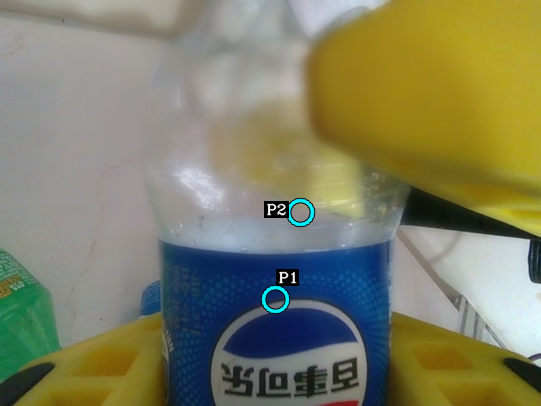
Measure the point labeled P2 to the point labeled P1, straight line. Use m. around 0.016 m
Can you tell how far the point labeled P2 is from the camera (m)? around 0.060 m
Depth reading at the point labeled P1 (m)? around 0.054 m
